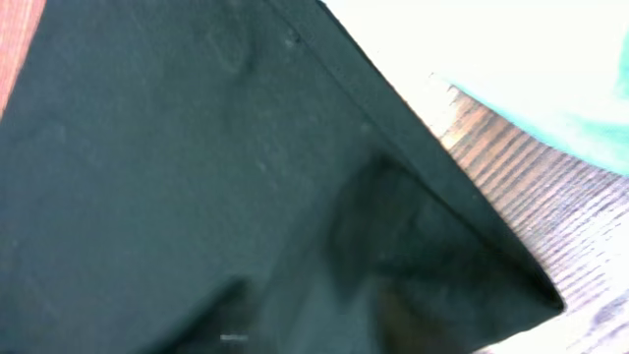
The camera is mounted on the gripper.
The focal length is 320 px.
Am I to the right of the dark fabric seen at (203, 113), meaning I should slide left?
yep
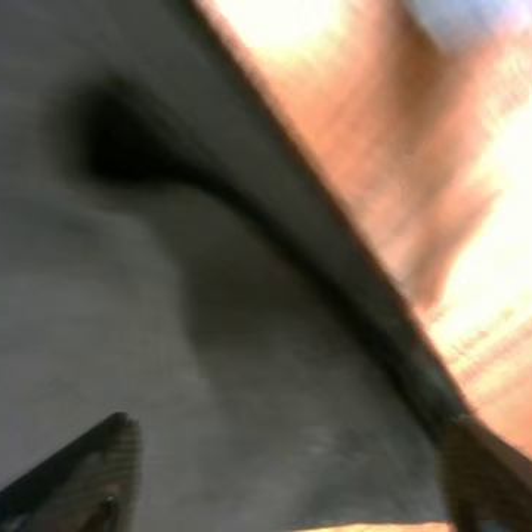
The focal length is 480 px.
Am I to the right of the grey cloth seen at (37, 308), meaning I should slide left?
yep
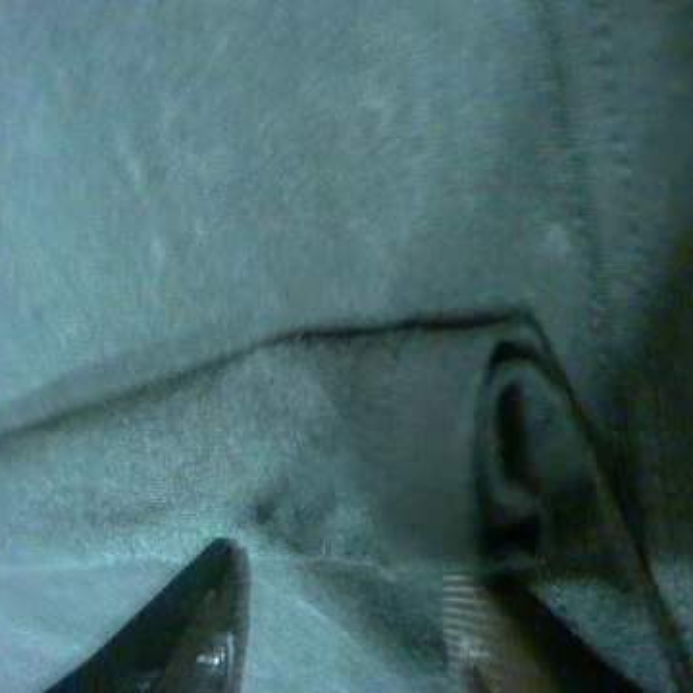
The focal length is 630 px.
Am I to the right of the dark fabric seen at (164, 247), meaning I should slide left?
yep
